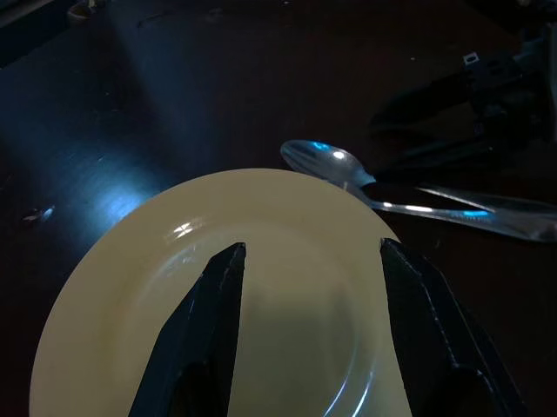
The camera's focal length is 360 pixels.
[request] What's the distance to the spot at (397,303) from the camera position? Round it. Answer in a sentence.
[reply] The depth is 9cm.
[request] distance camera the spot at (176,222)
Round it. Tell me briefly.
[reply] Roughly 24cm from the viewpoint.
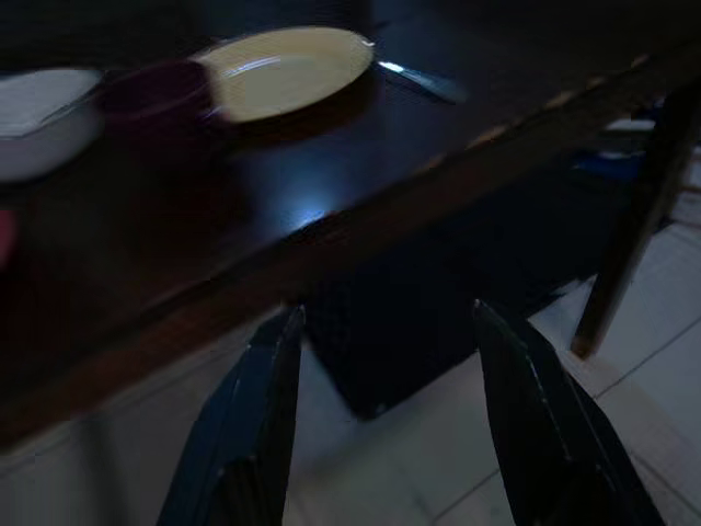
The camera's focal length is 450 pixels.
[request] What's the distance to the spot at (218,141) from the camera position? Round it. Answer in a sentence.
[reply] The depth is 33cm.
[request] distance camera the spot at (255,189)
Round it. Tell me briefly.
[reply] Roughly 32cm from the viewpoint.
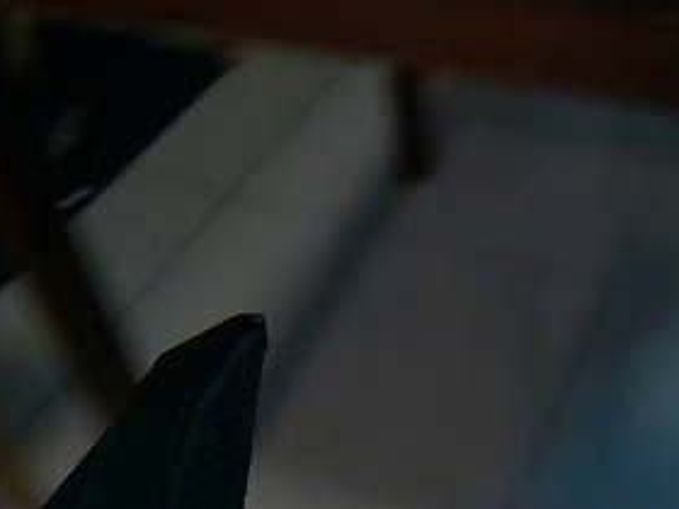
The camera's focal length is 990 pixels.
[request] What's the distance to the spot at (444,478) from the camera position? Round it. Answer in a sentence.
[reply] The depth is 94cm.
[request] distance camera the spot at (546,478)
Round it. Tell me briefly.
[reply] Roughly 91cm from the viewpoint.
